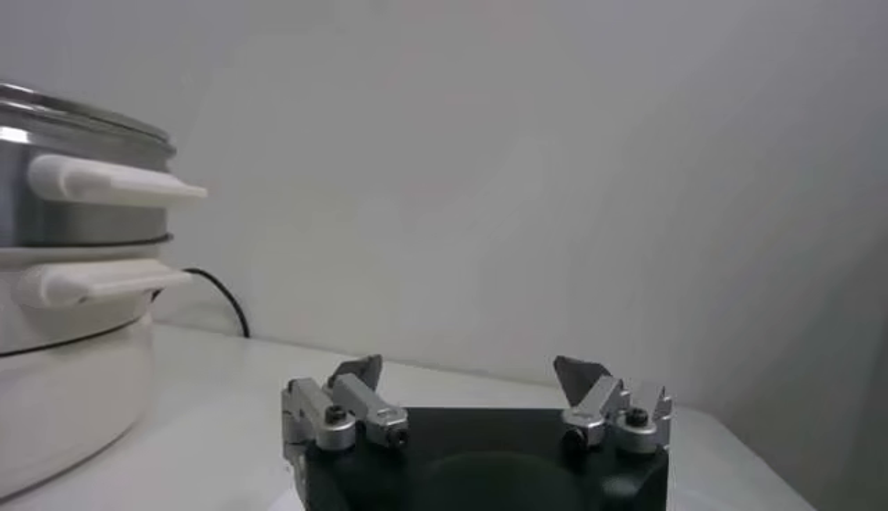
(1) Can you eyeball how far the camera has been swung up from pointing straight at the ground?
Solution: 85°
